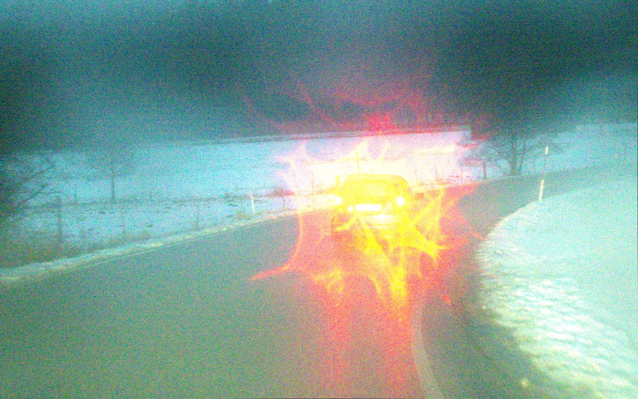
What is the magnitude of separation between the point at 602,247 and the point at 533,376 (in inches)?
516

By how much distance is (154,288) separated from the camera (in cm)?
1540

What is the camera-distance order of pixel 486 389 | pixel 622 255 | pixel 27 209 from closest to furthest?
pixel 486 389 → pixel 622 255 → pixel 27 209

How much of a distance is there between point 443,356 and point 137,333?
122 inches

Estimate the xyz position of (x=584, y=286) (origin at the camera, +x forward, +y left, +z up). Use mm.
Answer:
(16043, -3773, -1271)

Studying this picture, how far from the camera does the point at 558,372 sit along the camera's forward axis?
9.37 meters

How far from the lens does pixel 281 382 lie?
339 inches

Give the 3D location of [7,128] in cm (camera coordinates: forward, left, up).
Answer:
(2382, 647, 140)

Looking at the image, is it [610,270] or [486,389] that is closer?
[486,389]

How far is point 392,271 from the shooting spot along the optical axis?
74.2 feet

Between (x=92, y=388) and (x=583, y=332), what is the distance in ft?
18.0

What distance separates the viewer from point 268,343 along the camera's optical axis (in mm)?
10534

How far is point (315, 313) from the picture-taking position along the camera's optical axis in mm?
12888

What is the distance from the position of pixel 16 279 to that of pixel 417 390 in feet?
29.8

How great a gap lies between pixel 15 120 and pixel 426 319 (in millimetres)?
14257

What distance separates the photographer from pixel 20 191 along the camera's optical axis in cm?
2482

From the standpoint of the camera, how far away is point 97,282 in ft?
53.3

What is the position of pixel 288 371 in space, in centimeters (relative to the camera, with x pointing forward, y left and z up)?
(912, 23, -140)

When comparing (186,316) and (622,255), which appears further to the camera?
(622,255)

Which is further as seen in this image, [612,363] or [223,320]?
[223,320]

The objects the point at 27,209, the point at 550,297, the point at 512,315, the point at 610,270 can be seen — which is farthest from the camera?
the point at 27,209

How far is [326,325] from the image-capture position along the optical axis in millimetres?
11774

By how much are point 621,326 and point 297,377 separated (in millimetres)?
4913
